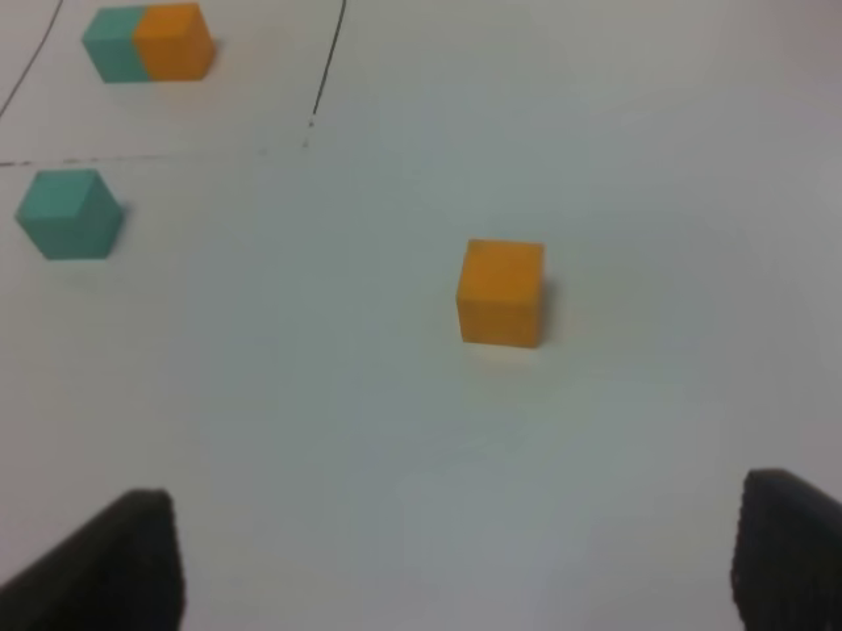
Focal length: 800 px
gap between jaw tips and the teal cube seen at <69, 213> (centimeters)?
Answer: 41.9
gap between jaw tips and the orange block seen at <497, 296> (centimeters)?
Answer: 27.8
